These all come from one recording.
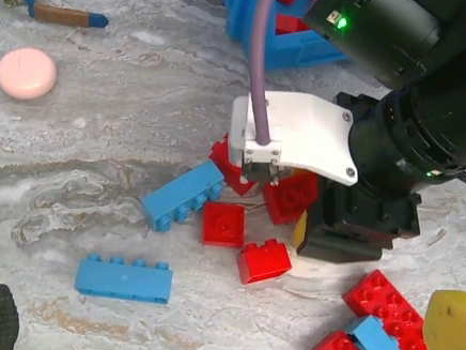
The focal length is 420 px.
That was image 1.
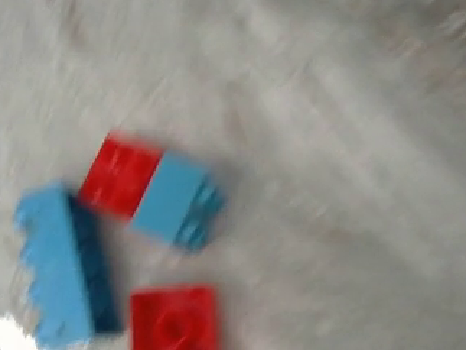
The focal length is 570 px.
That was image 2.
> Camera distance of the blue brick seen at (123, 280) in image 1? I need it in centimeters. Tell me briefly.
Approximately 28.3 cm.
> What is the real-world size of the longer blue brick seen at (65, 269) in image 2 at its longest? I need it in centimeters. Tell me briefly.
Best guess, 6.3 cm.
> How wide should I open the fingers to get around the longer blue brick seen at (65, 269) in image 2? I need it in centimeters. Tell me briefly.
Somewhere near 3.4 cm.
